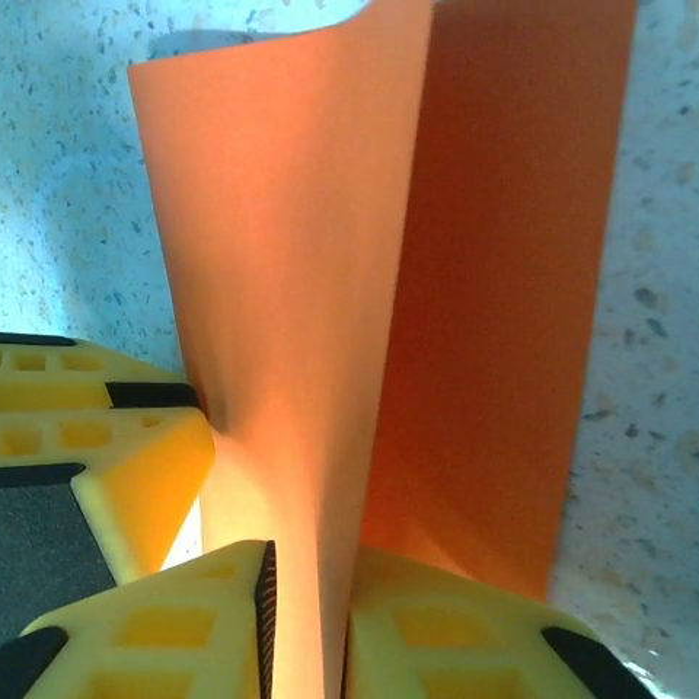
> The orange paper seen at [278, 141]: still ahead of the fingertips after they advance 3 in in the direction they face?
no
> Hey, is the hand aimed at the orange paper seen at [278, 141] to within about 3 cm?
no
